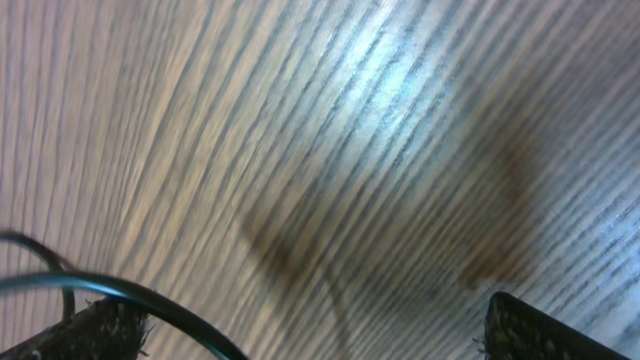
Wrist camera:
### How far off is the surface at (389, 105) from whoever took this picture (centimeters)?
roughly 10.8 cm

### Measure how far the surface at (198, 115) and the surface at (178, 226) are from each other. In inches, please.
roughly 2.0 in

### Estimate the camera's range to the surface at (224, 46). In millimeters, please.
roughly 125 mm

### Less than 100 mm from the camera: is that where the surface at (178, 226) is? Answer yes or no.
no

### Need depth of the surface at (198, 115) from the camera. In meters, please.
roughly 0.135 m

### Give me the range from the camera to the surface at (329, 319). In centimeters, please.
roughly 13.4 cm

